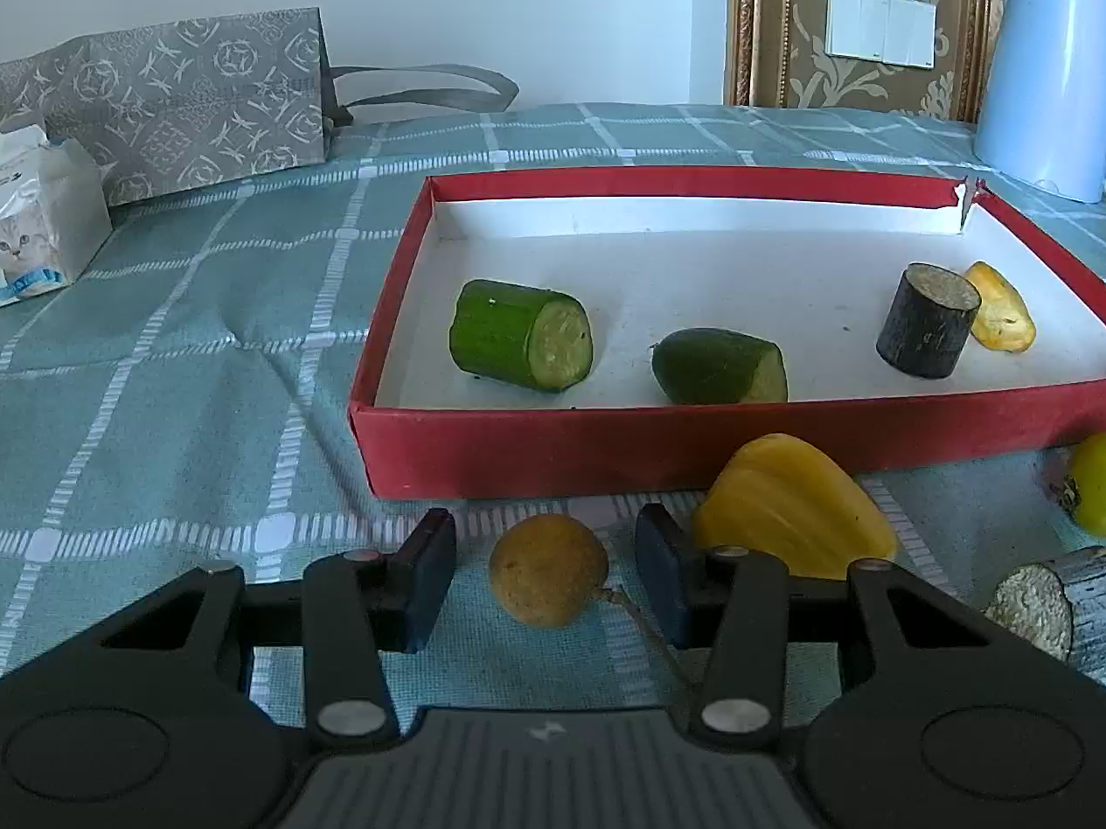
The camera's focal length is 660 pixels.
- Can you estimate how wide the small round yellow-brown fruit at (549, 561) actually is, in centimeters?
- 3 cm
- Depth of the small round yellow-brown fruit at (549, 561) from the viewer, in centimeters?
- 14 cm
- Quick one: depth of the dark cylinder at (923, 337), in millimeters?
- 222 mm
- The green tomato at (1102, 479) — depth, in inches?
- 6 in
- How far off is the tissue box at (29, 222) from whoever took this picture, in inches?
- 11 in
